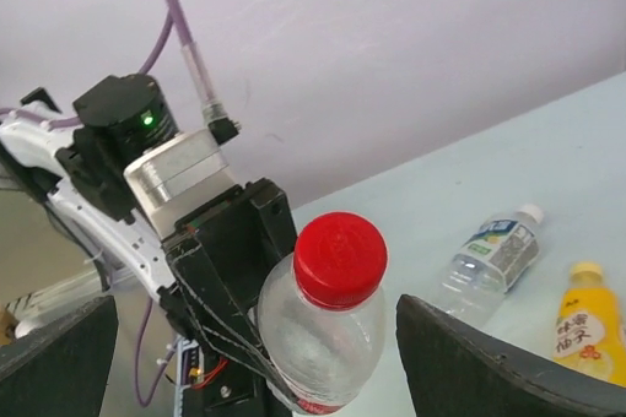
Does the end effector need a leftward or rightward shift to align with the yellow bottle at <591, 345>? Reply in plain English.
Hmm, right.
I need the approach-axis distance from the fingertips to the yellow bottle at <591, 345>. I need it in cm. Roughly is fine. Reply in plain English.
It's 12 cm.
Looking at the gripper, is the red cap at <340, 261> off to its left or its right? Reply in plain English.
Right, judging by the image.
